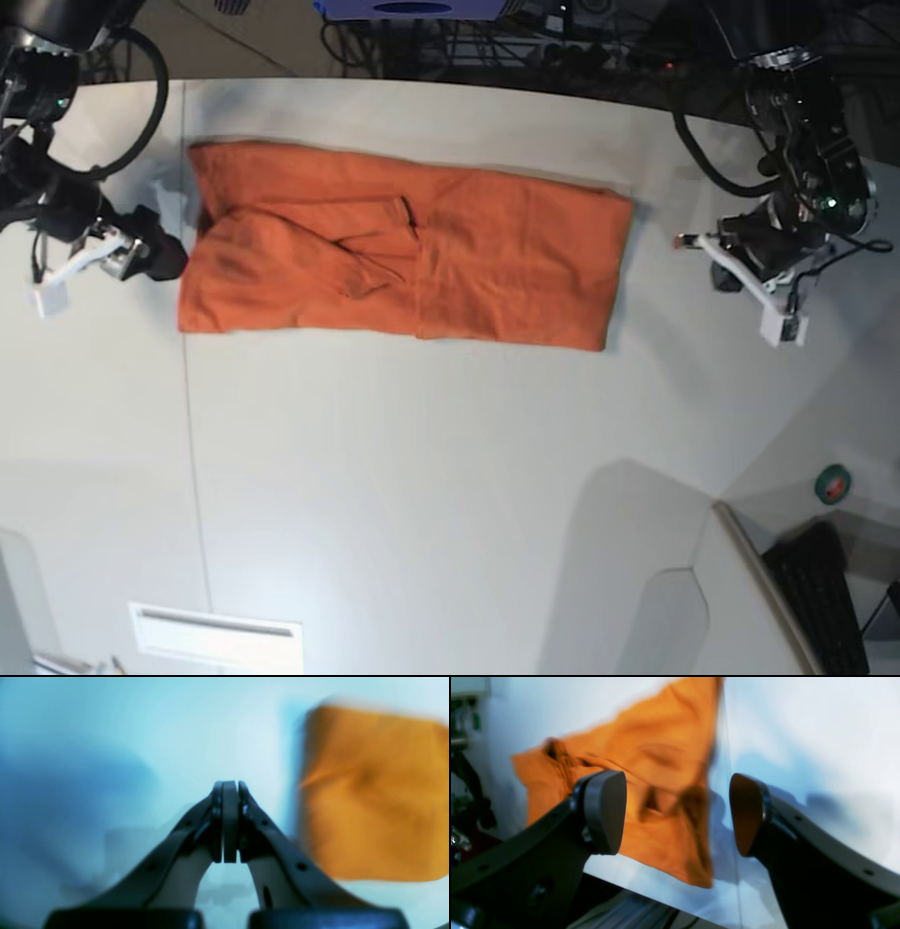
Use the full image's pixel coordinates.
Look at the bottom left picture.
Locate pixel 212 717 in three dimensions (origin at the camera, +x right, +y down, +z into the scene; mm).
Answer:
(-14, -80, 173)

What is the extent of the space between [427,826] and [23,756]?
1.281 ft

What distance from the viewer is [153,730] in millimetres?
172

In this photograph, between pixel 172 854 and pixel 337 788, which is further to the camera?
pixel 337 788

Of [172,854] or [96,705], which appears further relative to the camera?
[96,705]

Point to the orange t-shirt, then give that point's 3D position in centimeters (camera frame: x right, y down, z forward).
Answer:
(372, 796), at (14.0, -0.8, 18.4)

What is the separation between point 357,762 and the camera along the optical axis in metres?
0.176

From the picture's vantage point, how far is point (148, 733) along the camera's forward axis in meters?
0.172

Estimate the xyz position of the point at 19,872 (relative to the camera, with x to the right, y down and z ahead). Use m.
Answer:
(-0.204, 0.066, 0.181)

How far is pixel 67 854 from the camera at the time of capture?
0.179m

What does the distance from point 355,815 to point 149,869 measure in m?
0.191

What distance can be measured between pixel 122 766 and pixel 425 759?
0.278m

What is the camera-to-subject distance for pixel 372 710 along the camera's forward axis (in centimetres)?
16.8

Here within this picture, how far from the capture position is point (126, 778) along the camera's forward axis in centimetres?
17.4

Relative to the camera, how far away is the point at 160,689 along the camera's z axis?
0.556 ft

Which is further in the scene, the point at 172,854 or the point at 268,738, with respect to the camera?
the point at 268,738

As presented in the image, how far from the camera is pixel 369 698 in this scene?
6.99 inches

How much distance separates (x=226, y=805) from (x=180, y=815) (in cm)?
9.4
